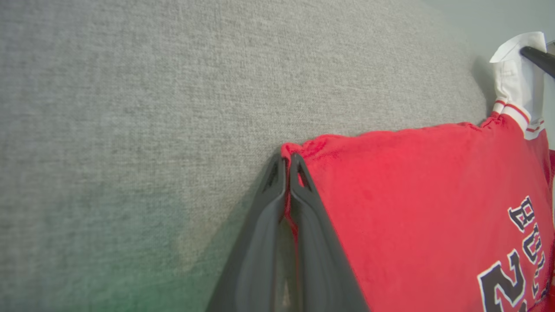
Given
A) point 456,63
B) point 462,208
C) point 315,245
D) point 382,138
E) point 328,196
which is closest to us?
point 315,245

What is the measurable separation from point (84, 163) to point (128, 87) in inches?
1.30

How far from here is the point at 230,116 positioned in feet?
0.319

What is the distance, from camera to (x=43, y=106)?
7.0 centimetres

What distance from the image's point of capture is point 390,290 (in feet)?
0.360

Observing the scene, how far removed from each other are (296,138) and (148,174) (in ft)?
0.221

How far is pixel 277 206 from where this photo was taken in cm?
7.4

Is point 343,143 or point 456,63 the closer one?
point 343,143

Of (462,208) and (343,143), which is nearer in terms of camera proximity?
(343,143)

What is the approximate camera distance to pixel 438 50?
0.213 meters

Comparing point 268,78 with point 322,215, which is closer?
point 322,215

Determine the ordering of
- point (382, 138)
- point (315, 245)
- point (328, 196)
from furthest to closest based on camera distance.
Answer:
point (382, 138), point (328, 196), point (315, 245)

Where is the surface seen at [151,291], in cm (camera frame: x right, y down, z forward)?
(-4.3, 4.9, 7.1)

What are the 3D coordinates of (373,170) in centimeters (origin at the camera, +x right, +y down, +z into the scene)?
(5.8, 1.3, 12.7)

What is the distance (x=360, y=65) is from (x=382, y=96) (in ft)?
0.088

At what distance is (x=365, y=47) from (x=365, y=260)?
0.143 meters

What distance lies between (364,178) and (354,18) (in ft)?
0.412

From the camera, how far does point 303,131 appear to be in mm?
112

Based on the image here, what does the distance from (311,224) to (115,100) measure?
8.6 centimetres

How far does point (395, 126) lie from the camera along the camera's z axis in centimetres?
14.5

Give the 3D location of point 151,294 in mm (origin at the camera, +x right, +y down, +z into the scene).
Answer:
(-43, 50, 70)

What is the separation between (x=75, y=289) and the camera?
63 mm

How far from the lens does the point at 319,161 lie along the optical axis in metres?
0.112
